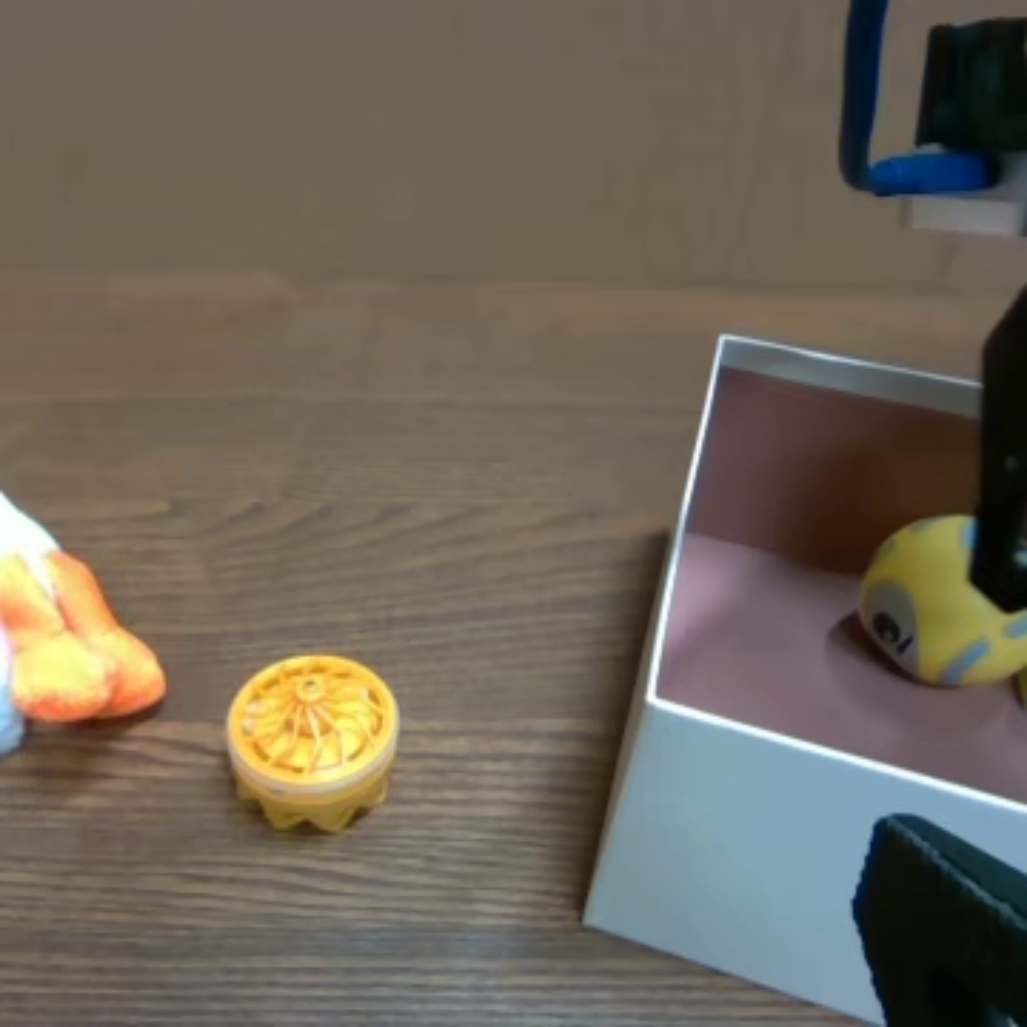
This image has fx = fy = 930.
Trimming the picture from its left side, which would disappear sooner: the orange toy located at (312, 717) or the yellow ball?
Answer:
the orange toy
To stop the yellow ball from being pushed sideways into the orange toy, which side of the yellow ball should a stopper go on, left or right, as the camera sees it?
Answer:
left
